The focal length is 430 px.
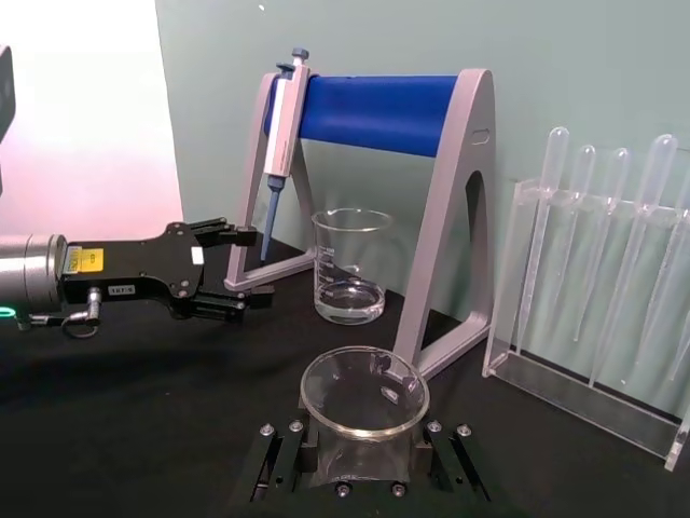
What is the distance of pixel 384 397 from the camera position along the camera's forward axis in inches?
6.85

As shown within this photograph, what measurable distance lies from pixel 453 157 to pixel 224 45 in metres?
0.584

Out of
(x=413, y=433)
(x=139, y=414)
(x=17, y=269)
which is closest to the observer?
(x=413, y=433)

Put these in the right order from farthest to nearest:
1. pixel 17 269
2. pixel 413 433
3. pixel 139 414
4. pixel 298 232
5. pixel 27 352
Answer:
pixel 298 232 → pixel 27 352 → pixel 139 414 → pixel 17 269 → pixel 413 433

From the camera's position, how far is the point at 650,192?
29.6 cm

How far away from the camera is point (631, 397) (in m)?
0.389

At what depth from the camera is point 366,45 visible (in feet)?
1.695

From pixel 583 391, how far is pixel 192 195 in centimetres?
89.7

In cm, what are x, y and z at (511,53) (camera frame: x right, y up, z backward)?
(15.8, 19.2, -39.3)

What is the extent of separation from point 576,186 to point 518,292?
113 millimetres

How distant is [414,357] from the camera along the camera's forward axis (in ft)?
1.236

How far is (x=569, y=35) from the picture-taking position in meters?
0.355

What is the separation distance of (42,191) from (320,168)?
640 millimetres

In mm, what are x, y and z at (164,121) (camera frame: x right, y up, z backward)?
(-412, 320, -979)

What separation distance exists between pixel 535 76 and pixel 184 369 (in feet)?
1.399

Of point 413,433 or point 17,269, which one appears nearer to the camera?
point 413,433

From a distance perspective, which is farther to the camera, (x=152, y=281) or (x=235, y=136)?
(x=235, y=136)

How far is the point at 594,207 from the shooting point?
0.324m

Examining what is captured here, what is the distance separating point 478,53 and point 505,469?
1.228 ft

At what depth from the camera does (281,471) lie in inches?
5.08

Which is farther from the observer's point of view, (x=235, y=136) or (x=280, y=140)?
(x=235, y=136)

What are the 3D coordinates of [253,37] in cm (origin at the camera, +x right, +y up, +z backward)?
(-14.2, 35.8, -68.0)

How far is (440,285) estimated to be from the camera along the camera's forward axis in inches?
20.66
